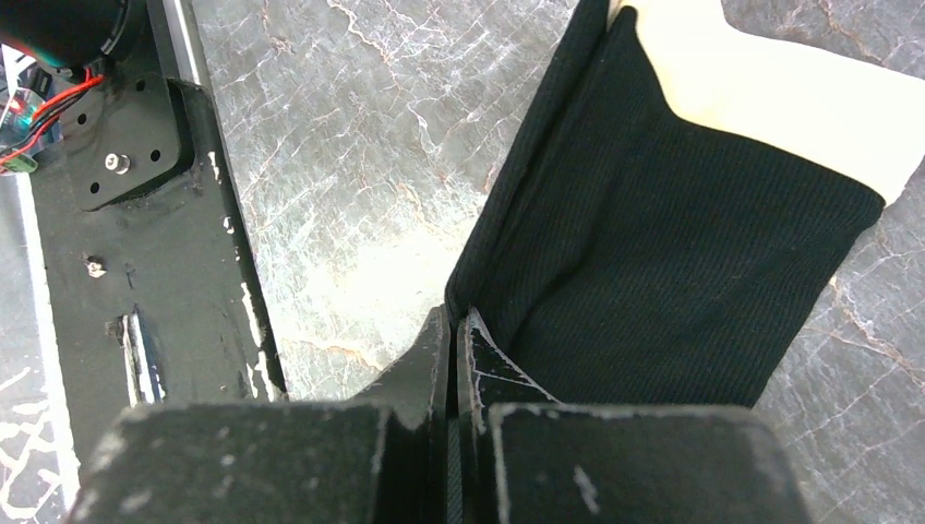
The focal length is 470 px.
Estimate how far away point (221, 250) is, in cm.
22.1
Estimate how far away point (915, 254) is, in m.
0.15
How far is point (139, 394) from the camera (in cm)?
22.1
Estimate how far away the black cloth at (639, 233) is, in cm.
15.9
